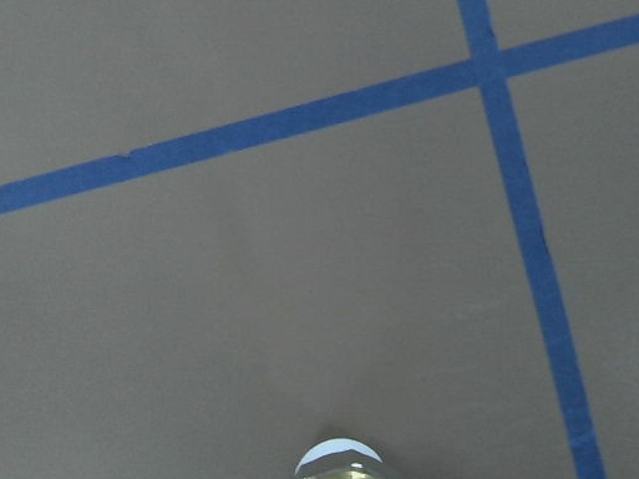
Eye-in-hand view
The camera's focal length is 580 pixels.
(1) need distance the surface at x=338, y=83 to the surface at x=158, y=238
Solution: 9 cm.
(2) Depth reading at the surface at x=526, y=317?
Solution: 21 cm.
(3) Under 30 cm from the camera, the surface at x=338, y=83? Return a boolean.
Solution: True
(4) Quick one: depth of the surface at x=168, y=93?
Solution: 21 cm.
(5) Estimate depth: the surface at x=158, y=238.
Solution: 21 cm.
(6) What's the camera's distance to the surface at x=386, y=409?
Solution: 21 cm.
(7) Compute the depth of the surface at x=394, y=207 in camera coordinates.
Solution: 21 cm.
